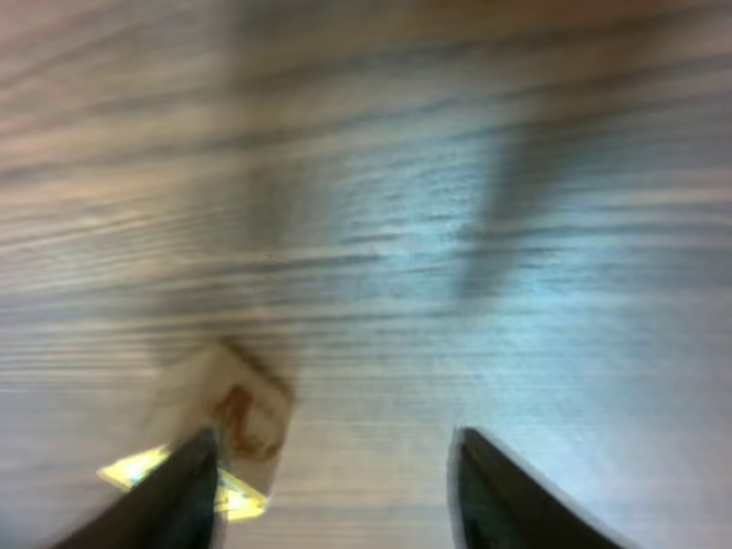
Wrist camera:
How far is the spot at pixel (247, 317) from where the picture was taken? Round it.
12 centimetres
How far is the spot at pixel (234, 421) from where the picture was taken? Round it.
12 centimetres
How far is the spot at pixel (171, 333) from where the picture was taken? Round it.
13 centimetres
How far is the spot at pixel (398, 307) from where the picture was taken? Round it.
11 centimetres
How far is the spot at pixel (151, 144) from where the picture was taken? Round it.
9 centimetres
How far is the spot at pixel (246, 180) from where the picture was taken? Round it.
9 centimetres
